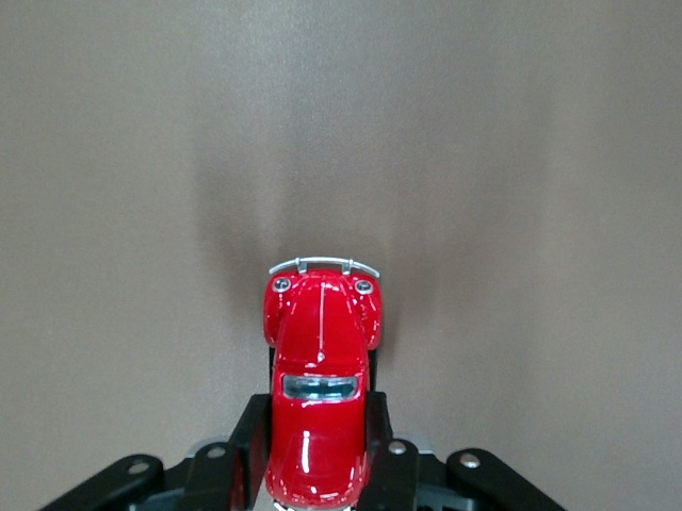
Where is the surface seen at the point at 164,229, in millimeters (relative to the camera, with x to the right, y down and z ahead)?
(-74, -13, 168)

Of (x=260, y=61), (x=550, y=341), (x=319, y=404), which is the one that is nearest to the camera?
(x=319, y=404)

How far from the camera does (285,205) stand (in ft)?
0.549

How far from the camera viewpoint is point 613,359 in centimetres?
18.1

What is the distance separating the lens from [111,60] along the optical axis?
157 millimetres

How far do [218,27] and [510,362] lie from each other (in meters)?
0.182

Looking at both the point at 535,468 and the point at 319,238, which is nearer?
the point at 319,238

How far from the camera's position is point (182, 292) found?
173mm

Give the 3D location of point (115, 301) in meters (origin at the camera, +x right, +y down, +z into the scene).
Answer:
(-0.097, 0.018, 0.173)

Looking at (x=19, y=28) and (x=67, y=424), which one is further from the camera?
(x=67, y=424)

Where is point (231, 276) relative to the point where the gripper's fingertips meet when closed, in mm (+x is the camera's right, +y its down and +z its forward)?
(-37, -56, 8)

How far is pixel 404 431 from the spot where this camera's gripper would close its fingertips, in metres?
0.045

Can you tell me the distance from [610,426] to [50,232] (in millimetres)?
258

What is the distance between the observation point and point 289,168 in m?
0.165

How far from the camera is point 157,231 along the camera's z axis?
168 mm

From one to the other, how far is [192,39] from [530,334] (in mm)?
182

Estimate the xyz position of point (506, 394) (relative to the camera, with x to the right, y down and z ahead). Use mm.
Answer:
(72, 60, 183)

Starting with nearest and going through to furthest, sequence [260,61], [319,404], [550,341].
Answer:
1. [319,404]
2. [260,61]
3. [550,341]

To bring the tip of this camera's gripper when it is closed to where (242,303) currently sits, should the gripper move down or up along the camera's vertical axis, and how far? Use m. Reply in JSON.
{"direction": "up", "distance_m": 0.044}

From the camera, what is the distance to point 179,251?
0.558 ft

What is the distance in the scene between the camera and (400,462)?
0.110 meters

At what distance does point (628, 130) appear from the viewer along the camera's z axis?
0.538 feet

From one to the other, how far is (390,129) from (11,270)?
167mm

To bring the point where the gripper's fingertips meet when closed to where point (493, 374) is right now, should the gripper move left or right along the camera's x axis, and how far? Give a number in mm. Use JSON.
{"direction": "right", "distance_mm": 76}

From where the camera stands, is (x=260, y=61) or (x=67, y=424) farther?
(x=67, y=424)

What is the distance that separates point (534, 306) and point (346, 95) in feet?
0.385

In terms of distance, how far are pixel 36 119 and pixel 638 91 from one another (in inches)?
9.32
